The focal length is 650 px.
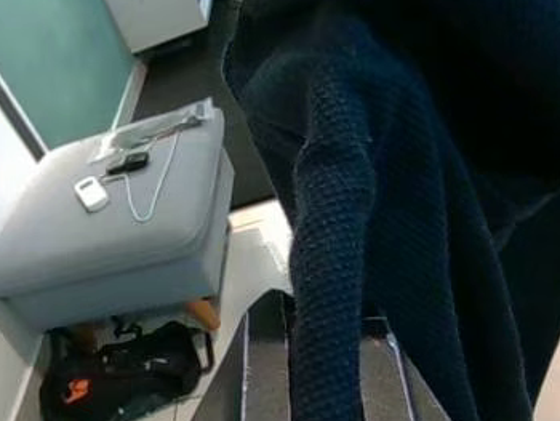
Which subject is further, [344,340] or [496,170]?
[496,170]

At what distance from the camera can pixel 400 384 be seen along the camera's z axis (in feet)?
0.248

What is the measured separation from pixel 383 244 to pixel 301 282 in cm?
2.5

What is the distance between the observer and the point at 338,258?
0.079 metres

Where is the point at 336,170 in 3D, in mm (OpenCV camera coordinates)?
(7, -5, 85)

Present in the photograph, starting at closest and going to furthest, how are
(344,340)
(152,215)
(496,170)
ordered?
(344,340) < (496,170) < (152,215)

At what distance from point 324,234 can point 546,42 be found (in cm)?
5.1

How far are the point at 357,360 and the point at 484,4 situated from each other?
0.057 metres

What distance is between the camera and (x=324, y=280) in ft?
0.255

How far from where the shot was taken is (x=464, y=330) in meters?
0.121

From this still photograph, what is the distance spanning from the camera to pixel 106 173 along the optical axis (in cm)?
132.2

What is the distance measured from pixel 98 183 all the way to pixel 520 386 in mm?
1242

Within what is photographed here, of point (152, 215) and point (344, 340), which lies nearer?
point (344, 340)

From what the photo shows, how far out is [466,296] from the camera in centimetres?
11.8

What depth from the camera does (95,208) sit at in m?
1.233

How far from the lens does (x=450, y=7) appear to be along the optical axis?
99mm

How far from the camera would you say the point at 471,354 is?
0.123 m

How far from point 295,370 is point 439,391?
37 millimetres

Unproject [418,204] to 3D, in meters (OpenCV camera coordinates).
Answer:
(0.021, -0.001, 0.101)

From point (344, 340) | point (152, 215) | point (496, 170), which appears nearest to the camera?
point (344, 340)

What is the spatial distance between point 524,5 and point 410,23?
0.70 inches

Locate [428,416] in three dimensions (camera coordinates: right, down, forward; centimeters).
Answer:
(1.6, 2.3, 7.3)
